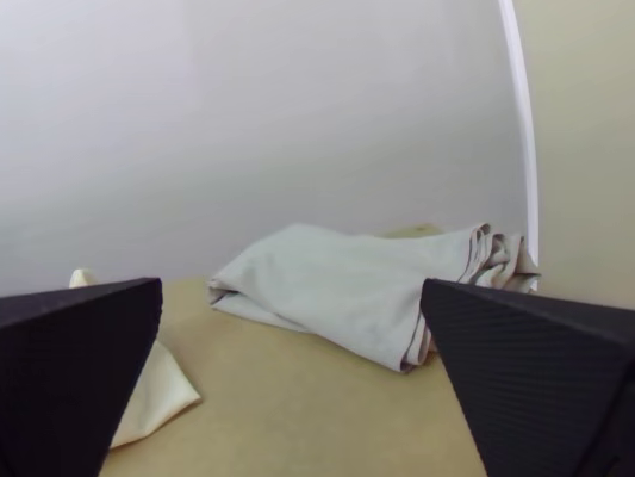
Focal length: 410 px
<question>Estimate the distance between the camera and the spot at (86,88). I need it in meters. No need to be exact. Format: JSON</question>
<answer>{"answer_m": 0.53}</answer>
<question>Which has the larger distance to the camera, the spot at (203,441) or the spot at (322,370)? Format: JSON</question>
<answer>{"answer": "spot at (322,370)"}</answer>
<question>the depth at the spot at (299,33) (meters)? No need to be exact. Format: JSON</question>
<answer>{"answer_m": 0.56}</answer>
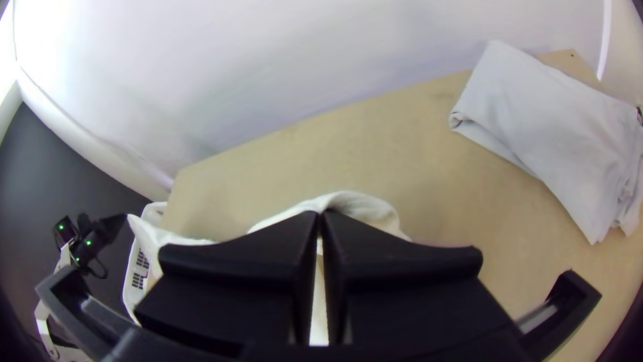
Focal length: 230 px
<question>Estimate the distance between the camera and the spot at (465,147). I need it in meters. No need to be exact. Format: JSON</question>
<answer>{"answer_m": 0.25}</answer>
<question>Which has the larger distance to the camera, the spot at (382,334) or the spot at (369,68)? Format: JSON</question>
<answer>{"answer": "spot at (369,68)"}</answer>
<question>the depth at the spot at (287,66) (meters)? No need to be exact. Format: JSON</question>
<answer>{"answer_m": 0.45}</answer>
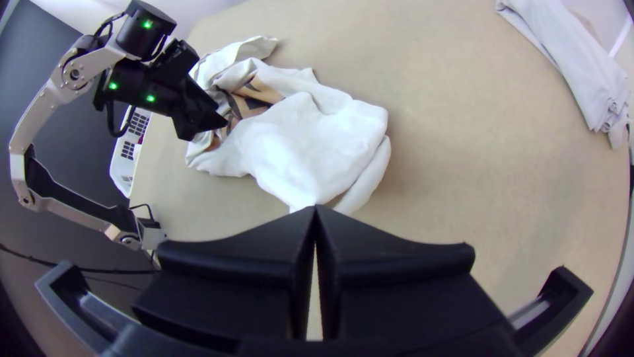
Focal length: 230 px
<question>Estimate the distance between the camera and the spot at (185,173). I need it in meters. No need to be exact. Format: JSON</question>
<answer>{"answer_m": 0.43}</answer>
<question>Which has the larger distance to the camera, the spot at (169,151) or the spot at (317,14)? Format: JSON</question>
<answer>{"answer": "spot at (169,151)"}</answer>
<question>the depth at the spot at (132,237) (meters)? No need to be exact. Format: JSON</question>
<answer>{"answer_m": 0.34}</answer>
